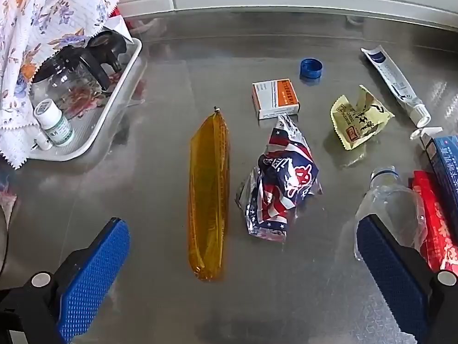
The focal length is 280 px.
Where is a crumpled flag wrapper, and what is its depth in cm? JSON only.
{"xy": [284, 182], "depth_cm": 23.0}
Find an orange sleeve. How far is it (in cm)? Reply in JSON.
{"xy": [208, 196], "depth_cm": 26.7}
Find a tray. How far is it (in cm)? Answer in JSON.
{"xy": [116, 108], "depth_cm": 37.2}
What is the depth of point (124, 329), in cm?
19.9
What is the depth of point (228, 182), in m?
0.290
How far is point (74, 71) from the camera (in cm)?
33.3
